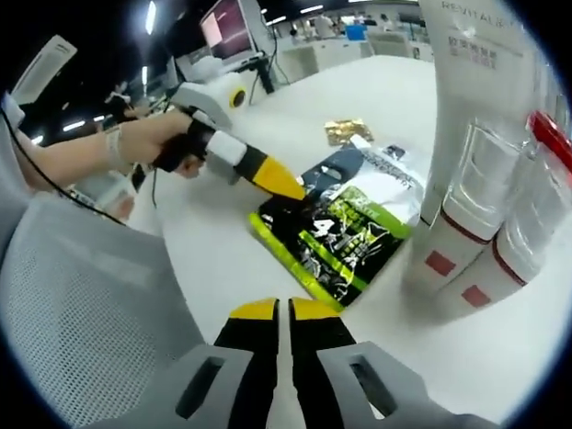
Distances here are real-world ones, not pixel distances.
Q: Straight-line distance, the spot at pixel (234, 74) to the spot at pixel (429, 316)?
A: 0.286 m
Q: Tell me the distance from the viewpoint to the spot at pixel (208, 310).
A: 0.151 m
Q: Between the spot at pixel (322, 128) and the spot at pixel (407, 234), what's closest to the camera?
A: The spot at pixel (407, 234)
